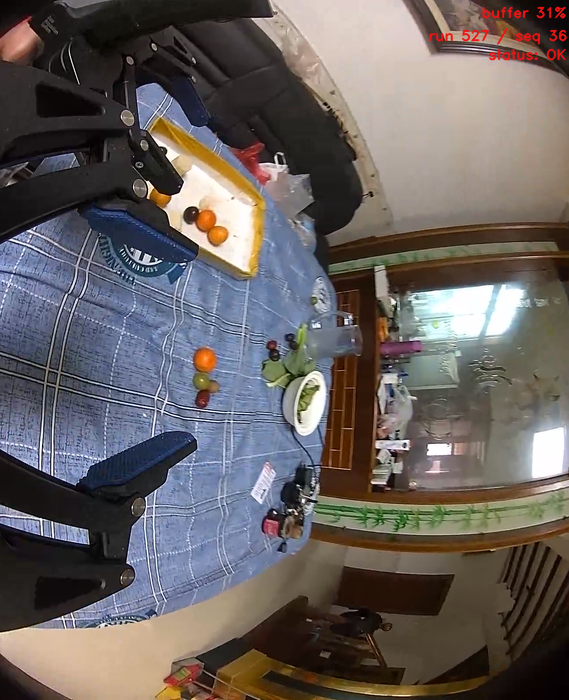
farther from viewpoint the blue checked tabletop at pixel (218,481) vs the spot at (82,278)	the blue checked tabletop at pixel (218,481)
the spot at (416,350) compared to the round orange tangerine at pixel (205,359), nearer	the round orange tangerine at pixel (205,359)
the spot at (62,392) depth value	22.5 cm
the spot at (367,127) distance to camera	99.9 cm
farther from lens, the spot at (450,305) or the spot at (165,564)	the spot at (450,305)
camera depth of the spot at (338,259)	178.9 cm
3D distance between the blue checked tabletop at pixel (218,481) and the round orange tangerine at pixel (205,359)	21.4 cm
